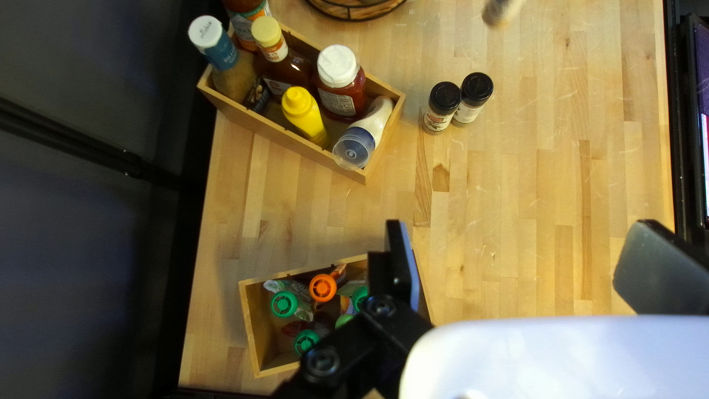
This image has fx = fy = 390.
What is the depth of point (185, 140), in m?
0.88
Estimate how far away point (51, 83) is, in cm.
54.9
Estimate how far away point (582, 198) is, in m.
0.63
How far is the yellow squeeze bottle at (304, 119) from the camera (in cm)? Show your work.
Physical span ≈ 4.0 cm
Opposite edges: (296, 126), (318, 108)
Span in pixels = √((318 - 296)² + (126 - 108)²) = 28 px
Distance from the camera = focal length · physical span / span in pixels = 390 · 4.0 / 28 = 55.7 cm
